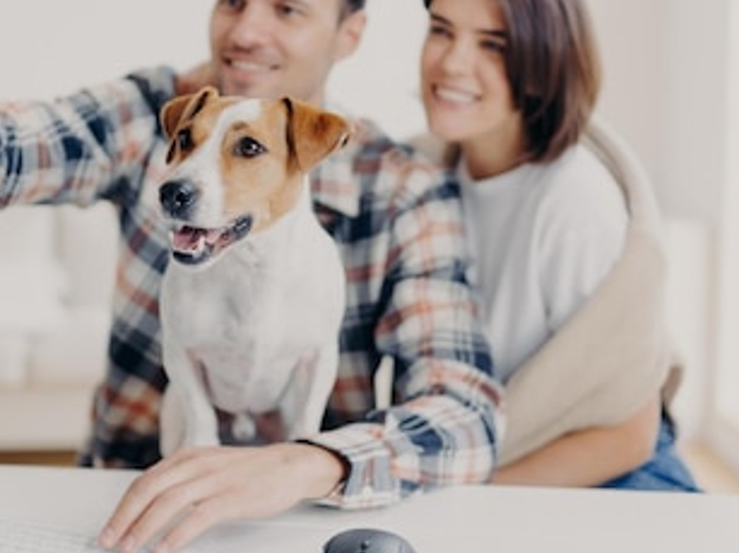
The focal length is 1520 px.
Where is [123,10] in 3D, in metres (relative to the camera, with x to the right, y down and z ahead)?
(-0.78, -0.84, 4.78)

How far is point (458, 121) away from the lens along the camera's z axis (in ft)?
6.00

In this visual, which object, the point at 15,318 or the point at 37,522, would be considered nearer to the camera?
the point at 37,522

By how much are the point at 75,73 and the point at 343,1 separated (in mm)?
3261

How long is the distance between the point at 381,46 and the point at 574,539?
141 inches

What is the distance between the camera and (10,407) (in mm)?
3922

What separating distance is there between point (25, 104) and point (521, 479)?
758 mm

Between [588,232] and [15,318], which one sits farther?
[15,318]

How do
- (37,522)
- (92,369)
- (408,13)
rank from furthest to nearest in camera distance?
(408,13) → (92,369) → (37,522)

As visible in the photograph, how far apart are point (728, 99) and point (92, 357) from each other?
6.29ft

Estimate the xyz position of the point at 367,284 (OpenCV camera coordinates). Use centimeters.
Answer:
(0, 1, 170)

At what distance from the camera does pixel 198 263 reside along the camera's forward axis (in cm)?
141

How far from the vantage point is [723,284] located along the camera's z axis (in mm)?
4306

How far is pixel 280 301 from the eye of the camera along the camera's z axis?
1.49 m

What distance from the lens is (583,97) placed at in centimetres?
189

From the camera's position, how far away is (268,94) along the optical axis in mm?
1651

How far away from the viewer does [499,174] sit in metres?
1.92

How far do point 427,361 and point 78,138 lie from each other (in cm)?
48

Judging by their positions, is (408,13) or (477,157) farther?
(408,13)

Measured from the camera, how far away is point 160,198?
4.54ft

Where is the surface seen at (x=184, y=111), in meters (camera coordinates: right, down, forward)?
(-0.18, -0.16, 1.47)

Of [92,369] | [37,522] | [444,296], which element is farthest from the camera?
[92,369]

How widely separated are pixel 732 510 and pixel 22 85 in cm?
374
